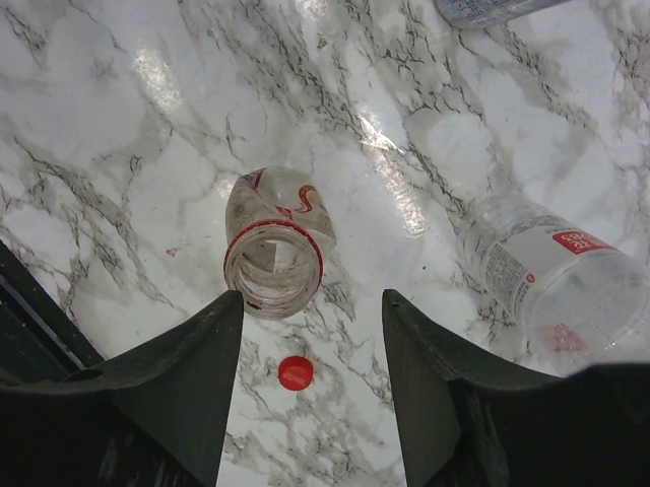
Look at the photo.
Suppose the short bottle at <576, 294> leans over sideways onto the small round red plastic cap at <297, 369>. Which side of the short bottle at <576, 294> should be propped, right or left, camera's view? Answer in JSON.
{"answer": "left"}

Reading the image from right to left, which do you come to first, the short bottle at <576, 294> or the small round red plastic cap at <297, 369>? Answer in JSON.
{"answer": "the short bottle"}

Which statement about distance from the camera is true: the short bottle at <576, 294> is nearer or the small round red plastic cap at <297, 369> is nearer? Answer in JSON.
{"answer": "the short bottle is nearer"}

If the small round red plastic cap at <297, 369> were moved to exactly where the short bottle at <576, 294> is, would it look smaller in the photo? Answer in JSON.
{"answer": "no"}

